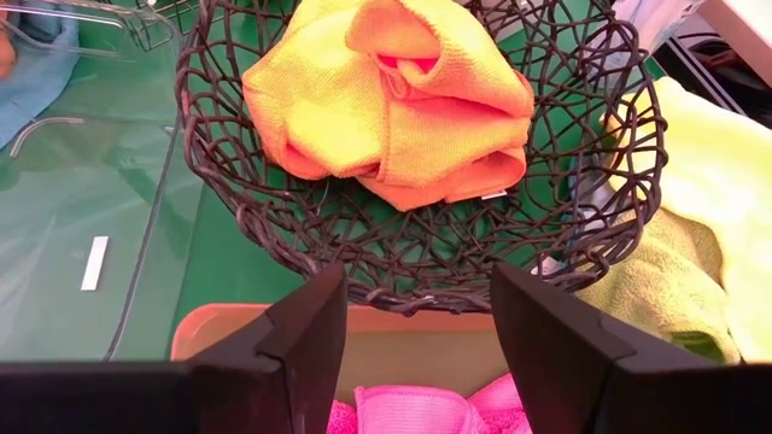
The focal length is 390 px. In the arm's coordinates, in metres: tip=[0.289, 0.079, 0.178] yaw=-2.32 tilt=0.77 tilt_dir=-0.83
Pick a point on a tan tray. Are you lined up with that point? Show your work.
Tan tray: at (398, 338)
Spot straight below the gripper: (379, 345)
Offset right in the picture ~ 0.014 m
Offset up in the picture ~ 0.005 m
Picture right, in the arm's axes = (cos(yaw), sin(yaw)) = (cos(-2.32), sin(-2.32)) = (-0.681, -0.732)
Picture up, in the arm's axes = (-sin(yaw), cos(yaw)) = (0.732, -0.681)
Move = offset right * picture right + offset up * picture up = 0.014 * (-0.681, -0.732) + 0.005 * (0.732, -0.681) = (-0.006, -0.014) m
Goal = tip + move = (0.289, 0.079) + (-0.006, -0.014) = (0.283, 0.065) m
Length of the move = sqrt((-0.006)**2 + (-0.014)**2) = 0.015 m
Lined up (within 0.02 m)? 0.015 < 0.02, so yes
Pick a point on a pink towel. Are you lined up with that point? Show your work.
Pink towel: at (422, 411)
Spot straight below the gripper: (379, 345)
Offset right in the picture ~ 0.027 m
Offset up in the picture ~ -0.043 m
Picture right, in the arm's axes = (cos(yaw), sin(yaw)) = (cos(-2.32), sin(-2.32)) = (-0.681, -0.732)
Picture up, in the arm's axes = (-sin(yaw), cos(yaw)) = (0.732, -0.681)
Move = offset right * picture right + offset up * picture up = 0.027 * (-0.681, -0.732) + (-0.043) * (0.732, -0.681) = (-0.050, 0.010) m
Goal = tip + move = (0.289, 0.079) + (-0.050, 0.010) = (0.239, 0.089) m
Length of the move = sqrt((-0.050)**2 + 0.010**2) = 0.051 m
Lined up (within 0.02 m)? 0.051 >= 0.02, so no
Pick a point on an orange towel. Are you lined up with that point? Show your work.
Orange towel: at (386, 97)
Spot straight below the gripper: (379, 345)
Offset right in the picture ~ -0.002 m
Offset up in the picture ~ 0.147 m
Picture right, in the arm's axes = (cos(yaw), sin(yaw)) = (cos(-2.32), sin(-2.32)) = (-0.681, -0.732)
Picture up, in the arm's axes = (-sin(yaw), cos(yaw)) = (0.732, -0.681)
Move = offset right * picture right + offset up * picture up = -0.002 * (-0.681, -0.732) + 0.147 * (0.732, -0.681) = (0.109, -0.099) m
Goal = tip + move = (0.289, 0.079) + (0.109, -0.099) = (0.398, -0.020) m
Length of the move = sqrt(0.109**2 + (-0.099)**2) = 0.147 m
Lined up (within 0.02 m)? 0.147 >= 0.02, so no
